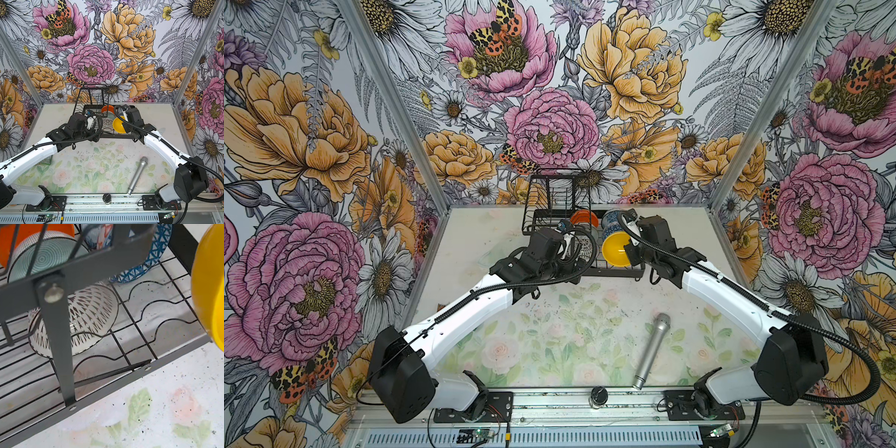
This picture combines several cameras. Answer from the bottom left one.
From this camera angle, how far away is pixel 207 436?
1.038 feet

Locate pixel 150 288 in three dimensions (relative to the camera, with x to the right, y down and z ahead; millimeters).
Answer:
(60, -69, 386)

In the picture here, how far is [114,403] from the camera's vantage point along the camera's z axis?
321mm

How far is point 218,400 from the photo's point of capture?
0.338 meters

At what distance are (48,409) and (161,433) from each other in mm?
149

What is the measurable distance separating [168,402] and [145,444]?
0.200 ft

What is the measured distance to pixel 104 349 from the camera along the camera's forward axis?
0.346 m

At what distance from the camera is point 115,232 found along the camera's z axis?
3.70 inches

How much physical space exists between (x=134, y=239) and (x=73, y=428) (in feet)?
0.836

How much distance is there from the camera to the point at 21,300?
96 mm

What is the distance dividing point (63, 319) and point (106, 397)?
0.223 metres

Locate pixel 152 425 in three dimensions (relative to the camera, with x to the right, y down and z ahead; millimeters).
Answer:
(52, 109, 315)

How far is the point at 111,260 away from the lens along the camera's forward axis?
0.345ft

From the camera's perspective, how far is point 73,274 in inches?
3.90

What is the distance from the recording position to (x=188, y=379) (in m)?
0.346

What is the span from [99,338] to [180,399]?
0.452ft

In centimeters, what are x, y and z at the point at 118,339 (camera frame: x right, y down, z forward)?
(0.9, 0.5, 35.1)
